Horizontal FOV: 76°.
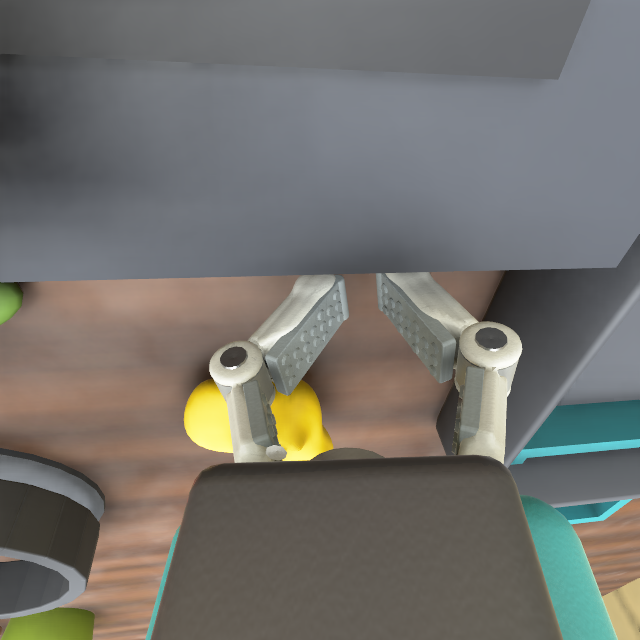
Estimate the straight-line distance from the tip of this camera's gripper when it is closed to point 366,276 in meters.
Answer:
0.032

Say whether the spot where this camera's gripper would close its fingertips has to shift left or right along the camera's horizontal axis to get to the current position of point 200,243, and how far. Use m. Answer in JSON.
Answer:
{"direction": "left", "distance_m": 0.033}

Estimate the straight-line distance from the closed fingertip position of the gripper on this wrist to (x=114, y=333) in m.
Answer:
0.094

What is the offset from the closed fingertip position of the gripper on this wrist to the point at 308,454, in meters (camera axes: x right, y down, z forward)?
(-0.016, 0.059, 0.040)

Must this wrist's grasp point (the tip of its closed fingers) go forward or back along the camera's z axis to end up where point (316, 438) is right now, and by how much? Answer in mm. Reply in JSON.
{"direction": "forward", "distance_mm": 39}

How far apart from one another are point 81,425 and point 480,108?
0.200m

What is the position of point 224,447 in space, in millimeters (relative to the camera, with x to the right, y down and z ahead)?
(-39, 52, 167)

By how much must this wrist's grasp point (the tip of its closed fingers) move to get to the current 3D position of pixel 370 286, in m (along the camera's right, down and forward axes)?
(0.008, -0.006, 0.034)

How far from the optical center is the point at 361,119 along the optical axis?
0.064 m

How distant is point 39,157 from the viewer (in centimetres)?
6.1

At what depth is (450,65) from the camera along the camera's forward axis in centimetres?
5.7

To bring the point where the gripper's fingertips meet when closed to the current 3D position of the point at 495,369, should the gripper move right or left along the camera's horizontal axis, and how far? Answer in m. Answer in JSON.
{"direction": "right", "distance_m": 0.025}

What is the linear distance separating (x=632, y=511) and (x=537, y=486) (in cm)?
27.6

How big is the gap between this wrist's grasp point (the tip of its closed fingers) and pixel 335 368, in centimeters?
7.0

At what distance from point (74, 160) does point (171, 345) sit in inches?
4.18

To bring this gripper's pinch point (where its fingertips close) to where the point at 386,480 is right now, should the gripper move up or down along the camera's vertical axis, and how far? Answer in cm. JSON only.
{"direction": "down", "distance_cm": 2.2}

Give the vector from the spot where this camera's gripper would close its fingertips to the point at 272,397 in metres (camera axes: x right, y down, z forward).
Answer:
(-0.023, 0.027, -0.014)

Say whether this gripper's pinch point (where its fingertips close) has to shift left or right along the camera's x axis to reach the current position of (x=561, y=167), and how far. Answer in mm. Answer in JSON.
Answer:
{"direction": "right", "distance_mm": 32}

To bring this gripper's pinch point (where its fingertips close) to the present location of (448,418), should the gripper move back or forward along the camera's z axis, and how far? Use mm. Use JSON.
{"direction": "forward", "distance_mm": 84}

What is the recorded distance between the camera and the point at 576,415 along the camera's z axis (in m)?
0.218
